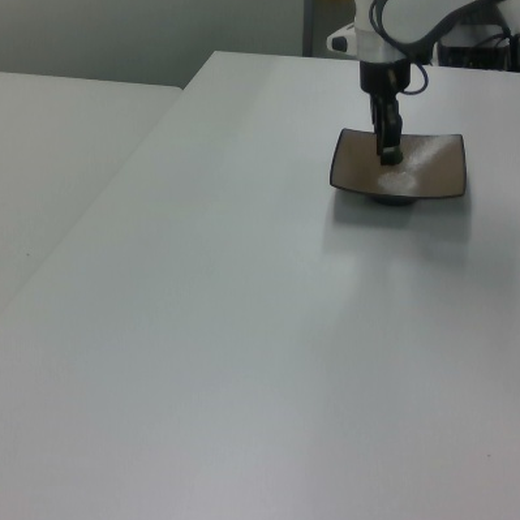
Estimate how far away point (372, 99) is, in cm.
126.6
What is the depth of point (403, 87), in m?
1.213
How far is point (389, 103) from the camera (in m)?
1.220
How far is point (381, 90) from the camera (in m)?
1.210
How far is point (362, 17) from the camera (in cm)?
115.9
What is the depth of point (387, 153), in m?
1.280
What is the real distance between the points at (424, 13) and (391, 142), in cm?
27.3
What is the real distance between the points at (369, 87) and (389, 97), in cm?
3.3
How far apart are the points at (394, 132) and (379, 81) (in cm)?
8.2
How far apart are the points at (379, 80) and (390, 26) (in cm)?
16.6
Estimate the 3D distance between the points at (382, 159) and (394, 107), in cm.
10.2
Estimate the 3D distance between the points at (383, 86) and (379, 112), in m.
0.053
